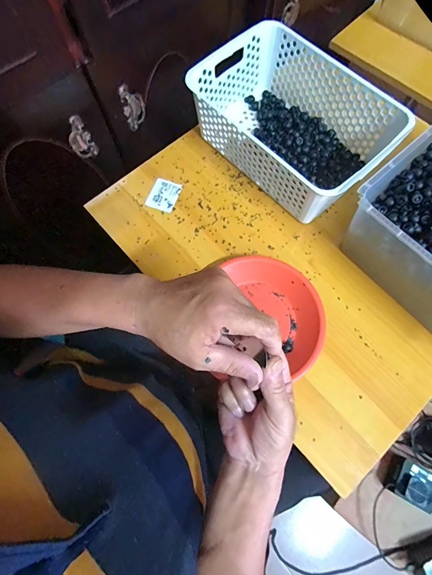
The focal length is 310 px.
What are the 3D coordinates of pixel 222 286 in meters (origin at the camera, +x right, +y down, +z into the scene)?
(0.005, -0.001, 0.254)

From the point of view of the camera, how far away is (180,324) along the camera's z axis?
25.4 centimetres

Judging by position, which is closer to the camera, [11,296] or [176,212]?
[11,296]

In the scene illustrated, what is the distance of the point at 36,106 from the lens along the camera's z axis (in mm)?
458

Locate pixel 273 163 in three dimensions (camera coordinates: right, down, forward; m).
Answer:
(0.086, -0.184, 0.453)

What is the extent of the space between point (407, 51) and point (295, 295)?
623 mm

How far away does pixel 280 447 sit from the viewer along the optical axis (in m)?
0.28

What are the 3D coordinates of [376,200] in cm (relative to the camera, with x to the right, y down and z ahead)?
(24.0, -13.1, 45.9)

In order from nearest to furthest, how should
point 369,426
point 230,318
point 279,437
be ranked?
point 230,318 < point 279,437 < point 369,426

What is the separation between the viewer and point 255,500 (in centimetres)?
29.7

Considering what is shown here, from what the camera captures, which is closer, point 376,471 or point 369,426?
point 369,426

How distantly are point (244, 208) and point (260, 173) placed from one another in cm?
6.3

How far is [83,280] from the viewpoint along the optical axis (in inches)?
12.03

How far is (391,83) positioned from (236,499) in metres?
0.83

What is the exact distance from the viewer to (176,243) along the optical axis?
1.698 feet

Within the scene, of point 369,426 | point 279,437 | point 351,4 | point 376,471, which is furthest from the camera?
point 351,4

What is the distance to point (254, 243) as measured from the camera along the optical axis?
1.686ft

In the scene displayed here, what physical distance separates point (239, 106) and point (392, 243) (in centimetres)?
40.0

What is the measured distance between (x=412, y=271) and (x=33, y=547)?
45.8 cm

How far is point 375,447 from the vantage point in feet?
1.36

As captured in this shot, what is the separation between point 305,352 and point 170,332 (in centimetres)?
25.0

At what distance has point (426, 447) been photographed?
63.1 centimetres

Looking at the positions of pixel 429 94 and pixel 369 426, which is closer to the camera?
pixel 369 426
